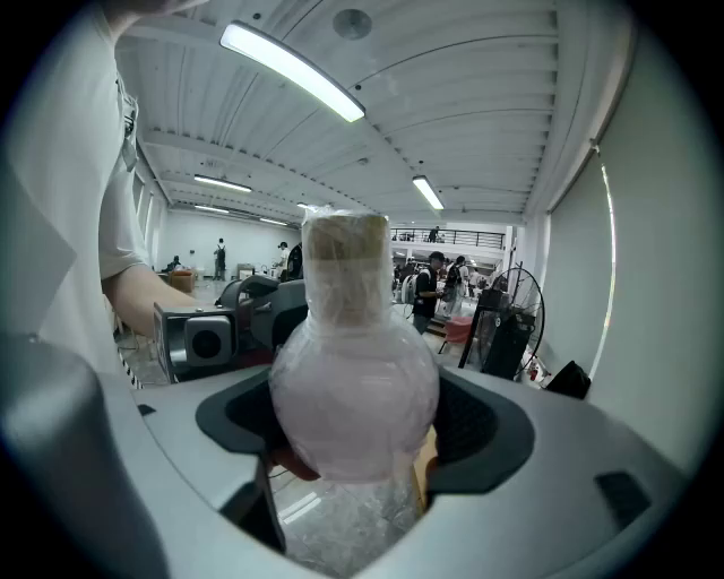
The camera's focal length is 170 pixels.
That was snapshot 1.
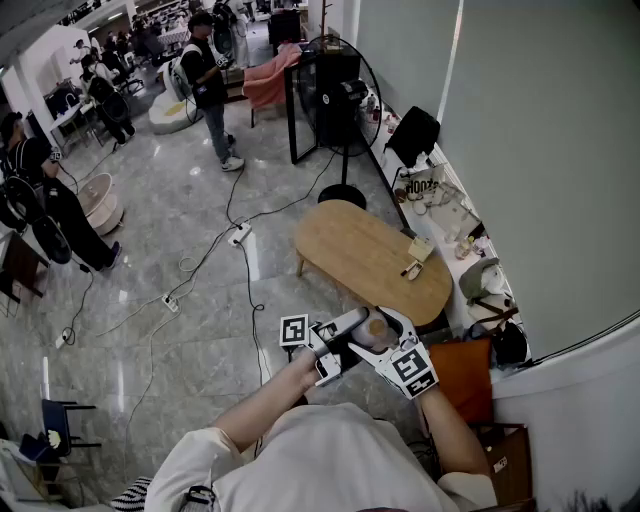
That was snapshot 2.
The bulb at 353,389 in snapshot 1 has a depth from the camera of 7 cm.
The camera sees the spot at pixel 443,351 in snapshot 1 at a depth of 295 cm.
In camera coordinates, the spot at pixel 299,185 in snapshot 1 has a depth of 355 cm.
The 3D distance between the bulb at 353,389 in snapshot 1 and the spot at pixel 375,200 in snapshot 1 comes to 460 cm.
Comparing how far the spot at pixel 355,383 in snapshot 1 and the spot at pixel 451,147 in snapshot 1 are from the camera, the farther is the spot at pixel 451,147 in snapshot 1.
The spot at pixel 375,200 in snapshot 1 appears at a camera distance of 409 cm.
